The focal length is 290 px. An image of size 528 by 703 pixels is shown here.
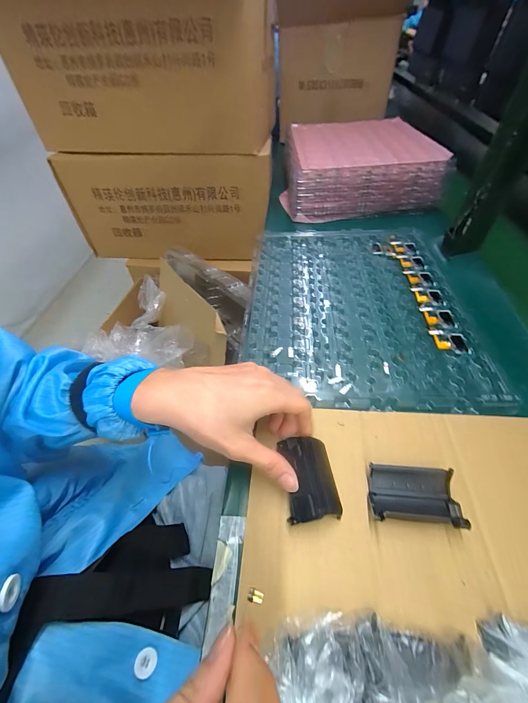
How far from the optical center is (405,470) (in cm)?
26.3

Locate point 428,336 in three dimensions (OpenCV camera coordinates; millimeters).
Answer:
(217, -20, 384)

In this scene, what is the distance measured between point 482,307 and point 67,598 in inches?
22.55

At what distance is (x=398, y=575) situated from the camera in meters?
0.224

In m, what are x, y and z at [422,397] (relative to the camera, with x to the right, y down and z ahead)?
(0.174, 0.050, 0.320)

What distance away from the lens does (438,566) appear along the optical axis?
0.228 m

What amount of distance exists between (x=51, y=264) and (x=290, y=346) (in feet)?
4.109

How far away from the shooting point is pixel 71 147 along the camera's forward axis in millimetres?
694

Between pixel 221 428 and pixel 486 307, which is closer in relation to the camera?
pixel 221 428

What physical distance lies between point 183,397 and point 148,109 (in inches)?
27.70

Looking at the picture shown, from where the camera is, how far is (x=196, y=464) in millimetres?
423

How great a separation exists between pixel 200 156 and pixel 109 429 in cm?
67.2

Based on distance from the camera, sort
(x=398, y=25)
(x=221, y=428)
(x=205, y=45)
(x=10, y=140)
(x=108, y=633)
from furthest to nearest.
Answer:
(x=10, y=140) → (x=398, y=25) → (x=205, y=45) → (x=108, y=633) → (x=221, y=428)

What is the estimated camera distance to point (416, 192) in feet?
1.931

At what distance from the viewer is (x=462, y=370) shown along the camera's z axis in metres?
0.343

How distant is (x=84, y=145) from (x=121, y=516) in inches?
31.70

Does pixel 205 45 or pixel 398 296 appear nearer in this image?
pixel 398 296

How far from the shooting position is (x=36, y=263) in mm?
1173

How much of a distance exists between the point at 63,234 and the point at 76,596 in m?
1.281

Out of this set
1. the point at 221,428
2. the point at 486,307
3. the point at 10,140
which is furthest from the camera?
the point at 10,140

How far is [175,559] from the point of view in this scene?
0.344 meters

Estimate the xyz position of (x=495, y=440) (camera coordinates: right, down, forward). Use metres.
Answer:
(0.232, 0.090, 0.293)

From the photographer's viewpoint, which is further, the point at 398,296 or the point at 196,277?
the point at 196,277
